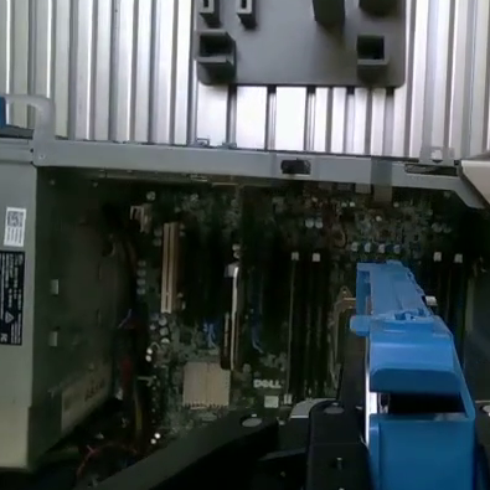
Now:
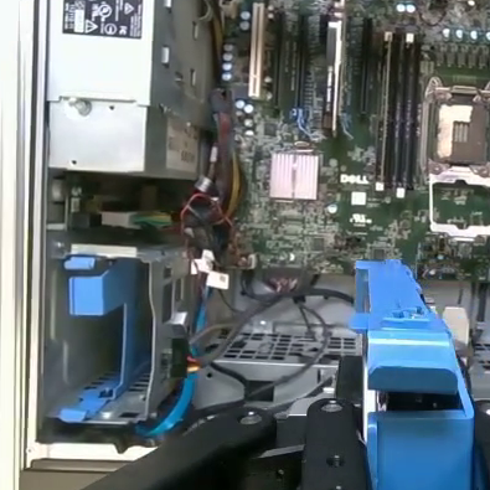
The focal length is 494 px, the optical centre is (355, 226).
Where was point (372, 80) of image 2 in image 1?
[284, 289]
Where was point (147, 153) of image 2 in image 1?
[30, 447]
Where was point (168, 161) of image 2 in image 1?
[64, 423]
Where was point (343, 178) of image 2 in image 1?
[256, 382]
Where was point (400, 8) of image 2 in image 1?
[308, 223]
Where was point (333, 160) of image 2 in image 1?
[246, 366]
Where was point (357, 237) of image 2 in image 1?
hidden
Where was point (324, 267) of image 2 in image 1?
hidden
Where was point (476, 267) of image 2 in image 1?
hidden
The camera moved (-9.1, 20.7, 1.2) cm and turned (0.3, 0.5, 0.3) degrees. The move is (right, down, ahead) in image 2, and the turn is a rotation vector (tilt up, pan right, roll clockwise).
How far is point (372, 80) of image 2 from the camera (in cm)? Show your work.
Same point in image 1: (284, 289)
Lens distortion: small
Without the rotation = (284, 289) rotated by (-0.3, -0.5, -0.3) degrees = (280, 292)
Shift in y = 292 - 80 = 212 px
Pixels from centre = 292 - 226 = 66 px
Depth = (focal length * move down - pixels from centre * move ahead) / shift = (494 * 20.7 - 66 * 1.2) / 212 = (10225.8 - 79.2) / 212 = 10146.6 / 212 = 47.9 cm
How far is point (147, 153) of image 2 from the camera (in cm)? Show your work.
Same point in image 1: (30, 447)
Lens distortion: too large to triangulate
Depth: about 32.6 cm
